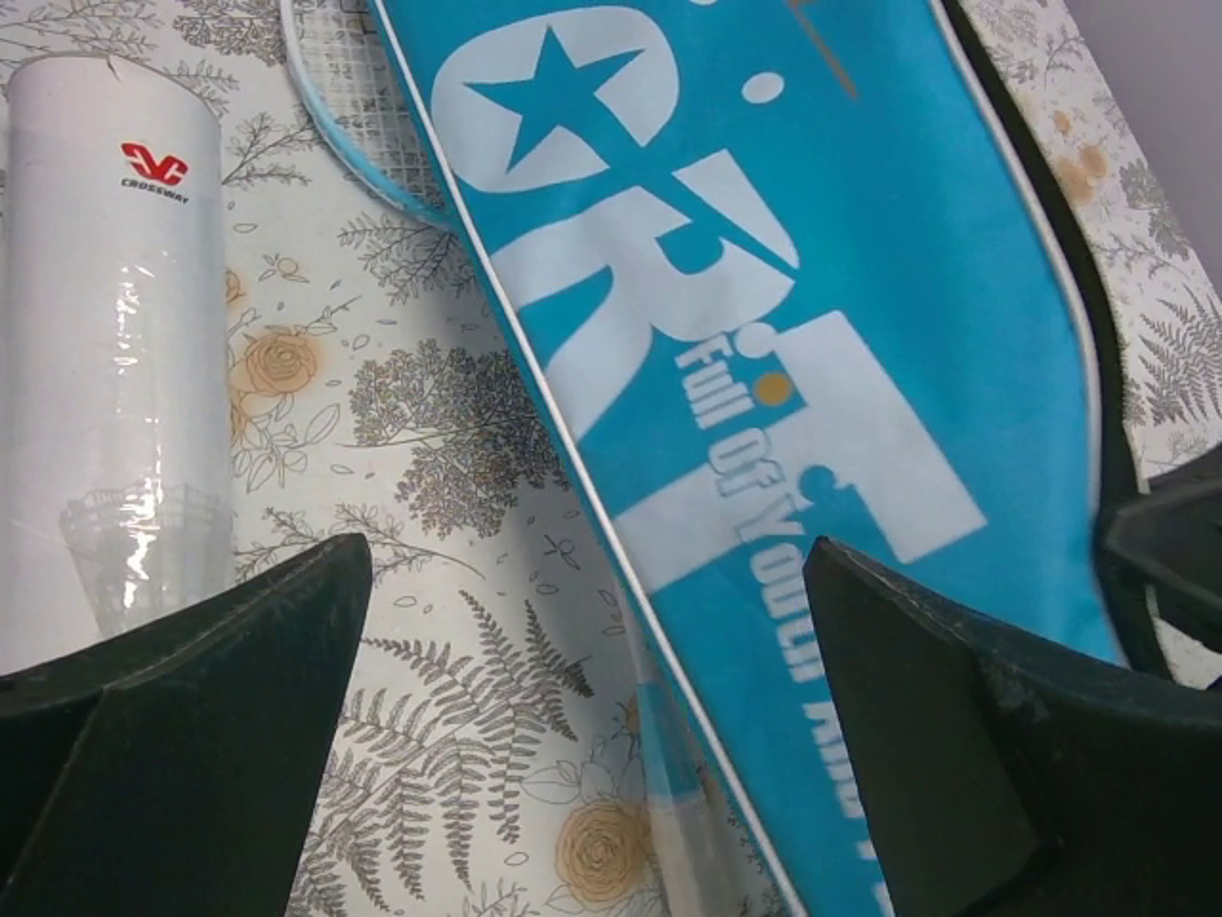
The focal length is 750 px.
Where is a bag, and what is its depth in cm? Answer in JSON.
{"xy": [791, 291], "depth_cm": 25.1}
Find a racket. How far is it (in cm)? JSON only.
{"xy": [337, 62], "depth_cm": 35.0}
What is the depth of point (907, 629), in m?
0.103
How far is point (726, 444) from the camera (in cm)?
24.4
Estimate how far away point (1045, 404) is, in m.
0.218
